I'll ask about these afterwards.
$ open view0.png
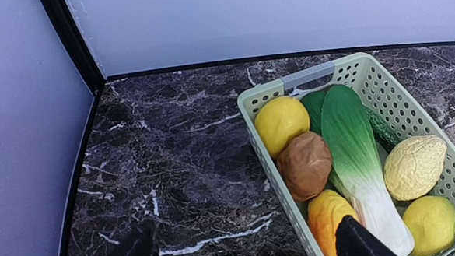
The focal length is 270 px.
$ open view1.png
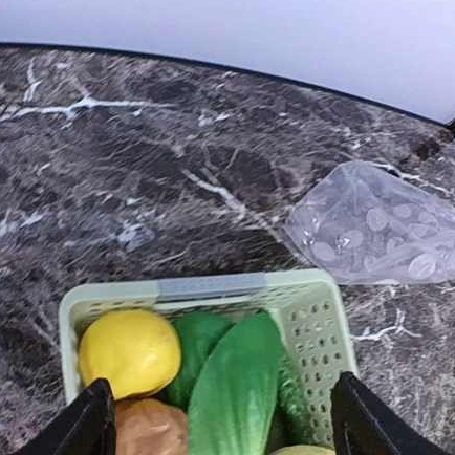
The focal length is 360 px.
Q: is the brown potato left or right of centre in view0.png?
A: Right.
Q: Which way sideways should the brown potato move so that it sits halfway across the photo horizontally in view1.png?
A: Right.
